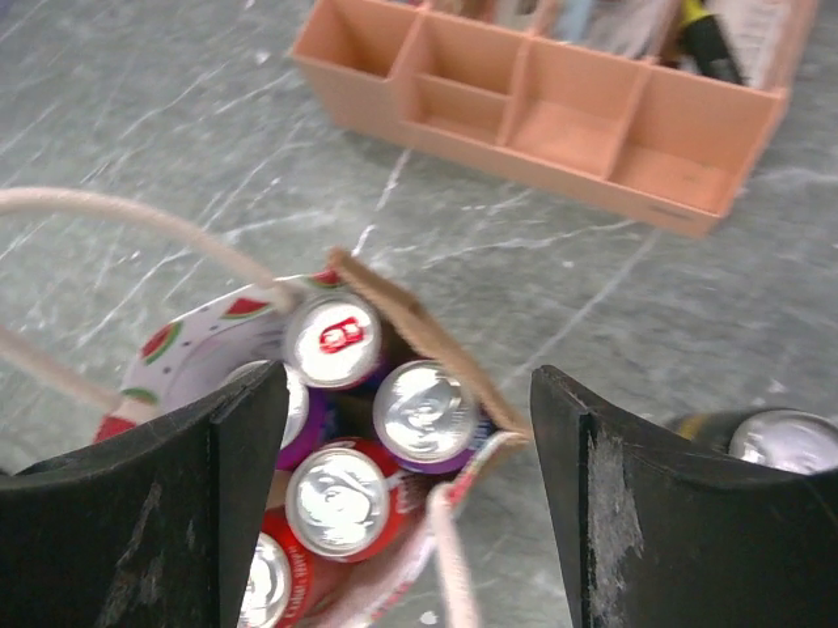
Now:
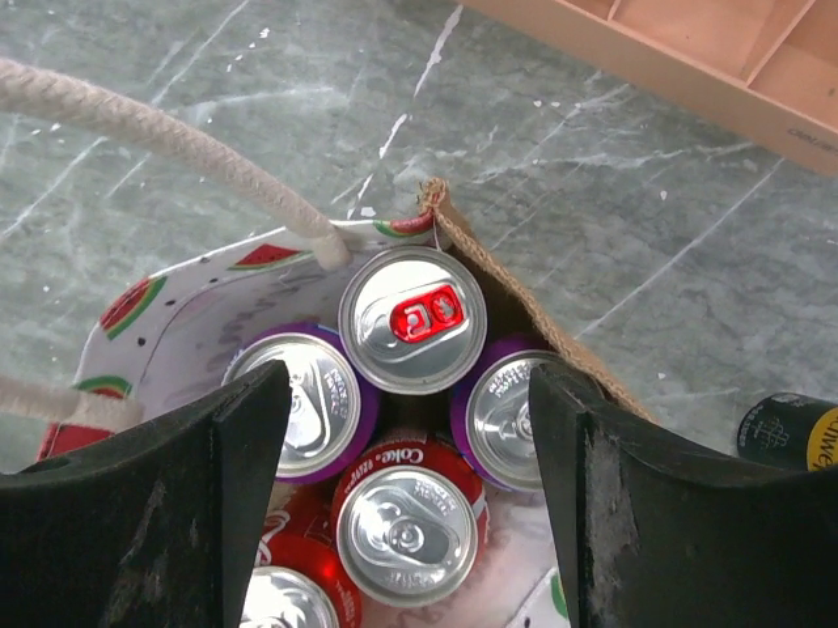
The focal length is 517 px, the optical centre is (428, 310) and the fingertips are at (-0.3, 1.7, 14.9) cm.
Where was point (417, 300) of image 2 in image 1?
[335, 326]
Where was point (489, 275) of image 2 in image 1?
[376, 306]
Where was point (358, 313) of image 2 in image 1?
[299, 337]
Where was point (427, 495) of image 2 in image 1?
[353, 471]
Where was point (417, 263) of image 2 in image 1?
[336, 304]
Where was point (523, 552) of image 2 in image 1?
[431, 520]
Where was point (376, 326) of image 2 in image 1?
[310, 344]
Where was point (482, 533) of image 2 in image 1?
[394, 501]
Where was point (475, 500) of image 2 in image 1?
[390, 475]
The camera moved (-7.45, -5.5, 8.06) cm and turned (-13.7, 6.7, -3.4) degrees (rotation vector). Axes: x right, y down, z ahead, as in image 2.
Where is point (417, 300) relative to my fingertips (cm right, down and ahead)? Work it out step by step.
Same point in image 1: (335, 326)
Lens distortion: small
Corrected for the turn = (335, 326) rotated by (13.7, -6.7, 3.4) degrees = (271, 192)
Shift in x = 271 - 417 = -146 px
Pixels from centre = 271 - 428 = -157 px
Depth = (focal length × move right - pixels from centre × move ahead) / shift = (517 × (-7.45) - (-157) × 8.06) / (-146) = (-3851.65 - (-1265.42)) / (-146) = -2586.23 / (-146) = 17.7 cm
Right of the camera = (x - centre x) × depth / focal length = (417 - 428) × 17.7 / 517 = -0.4 cm
Down from the camera = (y - centre y) × depth / focal length = (300 - 310) × 17.7 / 517 = -0.3 cm
From the fingertips = (right, down, depth) - fingertips = (-0.4, -0.3, 17.7) - (-0.3, 1.7, 14.9) = (-0.1, -2.0, 2.8) cm
Would closing now pinch that exact spot? no
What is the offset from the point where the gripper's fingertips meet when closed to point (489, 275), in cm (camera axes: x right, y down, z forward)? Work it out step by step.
Same point in image 1: (376, 306)
Lens distortion: small
Corrected for the turn = (376, 306) rotated by (13.7, -6.7, 3.4) degrees = (315, 173)
Shift in x = 315 - 489 = -174 px
Pixels from centre = 315 - 428 = -113 px
Depth = (focal length × move right - pixels from centre × move ahead) / shift = (517 × (-7.45) - (-113) × 8.06) / (-174) = (-3851.65 - (-910.78)) / (-174) = -2940.87 / (-174) = 16.9 cm
Right of the camera = (x - centre x) × depth / focal length = (489 - 428) × 16.9 / 517 = 2.0 cm
Down from the camera = (y - centre y) × depth / focal length = (275 - 310) × 16.9 / 517 = -1.1 cm
From the fingertips = (right, down, depth) - fingertips = (2.0, -1.1, 16.9) - (-0.3, 1.7, 14.9) = (2.3, -2.8, 2.0) cm
Would closing now pinch that exact spot? no
